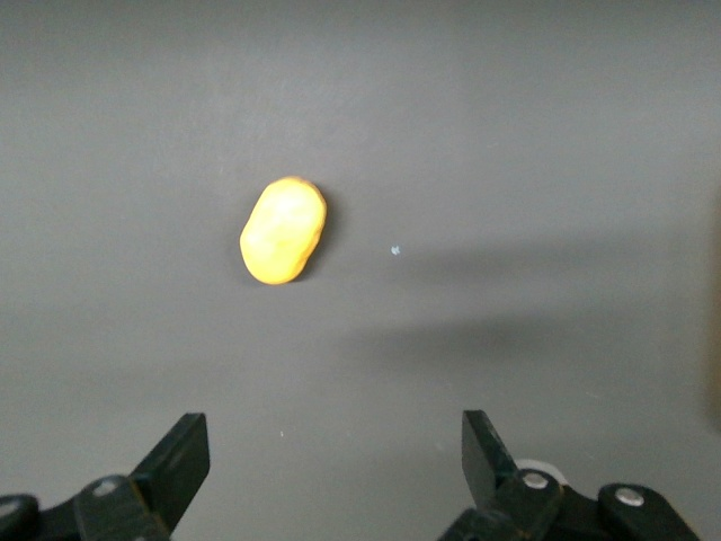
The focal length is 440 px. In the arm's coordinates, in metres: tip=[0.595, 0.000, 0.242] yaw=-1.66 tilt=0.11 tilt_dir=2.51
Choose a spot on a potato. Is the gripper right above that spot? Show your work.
Potato: at (282, 231)
Where the gripper would land: (368, 293)
Error right in the picture ≈ -0.066 m
Error up in the picture ≈ 0.062 m
Picture right, in the arm's axes = (cos(yaw), sin(yaw)) = (cos(-1.66), sin(-1.66)) = (-0.089, -0.996)
Picture up, in the arm's axes = (-sin(yaw), cos(yaw)) = (0.996, -0.089)
Move = error right · picture right + error up · picture up = -0.066 · (-0.089, -0.996) + 0.062 · (0.996, -0.089) = (0.068, 0.060) m
Target = tip + move = (0.595, 0.000) + (0.068, 0.060) = (0.663, 0.060) m
Distance to move = √(0.068² + 0.060²) = 0.091 m
Lined up (within 0.02 m)? 0.091 ≥ 0.02, so no
